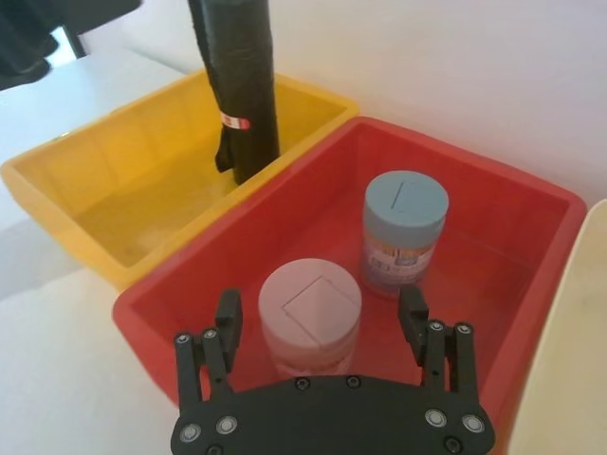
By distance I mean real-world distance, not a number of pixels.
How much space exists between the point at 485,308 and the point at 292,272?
155 mm

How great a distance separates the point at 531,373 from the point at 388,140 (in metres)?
0.195

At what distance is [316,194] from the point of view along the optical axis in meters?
0.299

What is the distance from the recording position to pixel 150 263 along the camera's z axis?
21.2 cm

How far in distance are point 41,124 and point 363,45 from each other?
15.97 inches

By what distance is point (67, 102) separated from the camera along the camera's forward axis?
19.29 inches

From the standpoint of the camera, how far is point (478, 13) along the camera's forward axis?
0.814 ft

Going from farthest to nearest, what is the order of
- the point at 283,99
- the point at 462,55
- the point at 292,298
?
the point at 283,99, the point at 462,55, the point at 292,298

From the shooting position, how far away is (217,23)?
22.9cm

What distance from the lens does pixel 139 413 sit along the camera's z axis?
226 millimetres

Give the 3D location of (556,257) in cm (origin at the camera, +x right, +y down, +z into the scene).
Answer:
(13.8, 1.7, 20.3)

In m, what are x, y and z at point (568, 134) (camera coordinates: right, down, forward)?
(0.183, -0.065, 0.256)

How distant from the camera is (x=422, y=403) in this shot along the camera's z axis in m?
0.106

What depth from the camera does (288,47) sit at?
0.381m

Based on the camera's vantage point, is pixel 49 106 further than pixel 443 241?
Yes

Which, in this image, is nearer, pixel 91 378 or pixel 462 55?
pixel 91 378

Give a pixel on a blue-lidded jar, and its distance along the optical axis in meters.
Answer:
[407, 228], 0.208 meters

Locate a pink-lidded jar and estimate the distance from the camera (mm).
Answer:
[310, 314], 170 mm

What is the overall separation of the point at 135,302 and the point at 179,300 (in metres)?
0.031
